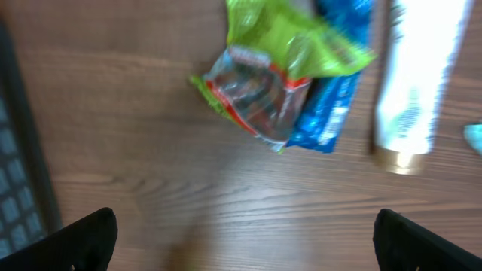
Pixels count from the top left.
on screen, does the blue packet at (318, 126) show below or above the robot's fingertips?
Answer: Above.
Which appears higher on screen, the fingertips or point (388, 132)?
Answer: Point (388, 132).
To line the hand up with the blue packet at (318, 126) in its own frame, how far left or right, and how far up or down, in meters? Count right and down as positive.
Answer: 0.085, 0.036
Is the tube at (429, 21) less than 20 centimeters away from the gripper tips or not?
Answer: No.
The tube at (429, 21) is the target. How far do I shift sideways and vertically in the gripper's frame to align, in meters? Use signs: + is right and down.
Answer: 0.185, -0.069
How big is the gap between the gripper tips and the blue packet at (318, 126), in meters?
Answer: 0.197
